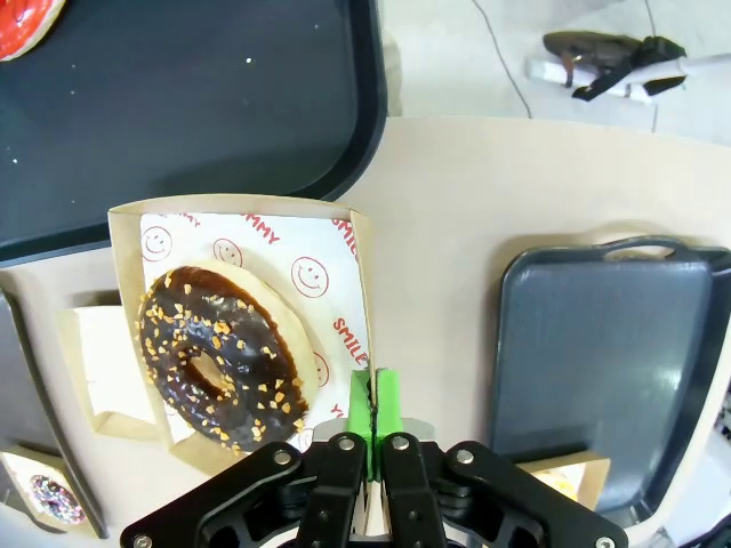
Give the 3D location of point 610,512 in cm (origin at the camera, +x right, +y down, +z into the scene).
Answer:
(32.4, 30.9, 43.4)

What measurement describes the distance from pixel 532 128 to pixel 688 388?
0.355 metres

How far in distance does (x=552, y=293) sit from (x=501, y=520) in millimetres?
288

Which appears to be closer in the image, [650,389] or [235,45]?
[235,45]

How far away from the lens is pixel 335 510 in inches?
3.04

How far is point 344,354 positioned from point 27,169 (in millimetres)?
378

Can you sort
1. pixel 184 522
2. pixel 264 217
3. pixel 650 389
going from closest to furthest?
1. pixel 184 522
2. pixel 264 217
3. pixel 650 389

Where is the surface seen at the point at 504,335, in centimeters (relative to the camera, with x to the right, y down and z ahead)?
(11.4, 4.4, 34.2)

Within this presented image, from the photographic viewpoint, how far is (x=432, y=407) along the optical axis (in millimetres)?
373

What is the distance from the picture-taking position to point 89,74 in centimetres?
27.3

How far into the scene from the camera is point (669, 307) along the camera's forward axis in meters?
0.345

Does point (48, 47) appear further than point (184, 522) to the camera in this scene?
Yes

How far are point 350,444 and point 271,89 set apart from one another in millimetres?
275

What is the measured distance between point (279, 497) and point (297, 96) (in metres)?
0.280

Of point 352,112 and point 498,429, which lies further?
point 498,429

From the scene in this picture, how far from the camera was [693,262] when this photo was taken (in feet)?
1.078

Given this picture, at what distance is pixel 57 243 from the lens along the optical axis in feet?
1.015

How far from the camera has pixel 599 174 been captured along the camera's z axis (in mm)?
309

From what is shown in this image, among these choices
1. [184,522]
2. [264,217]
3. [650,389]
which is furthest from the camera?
[650,389]

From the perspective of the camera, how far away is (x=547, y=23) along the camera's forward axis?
912 mm

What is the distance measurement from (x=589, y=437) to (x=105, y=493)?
1.979 feet

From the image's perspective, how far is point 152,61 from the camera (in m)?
0.274

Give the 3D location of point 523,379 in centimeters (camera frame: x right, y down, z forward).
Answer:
(14.2, 9.0, 36.2)
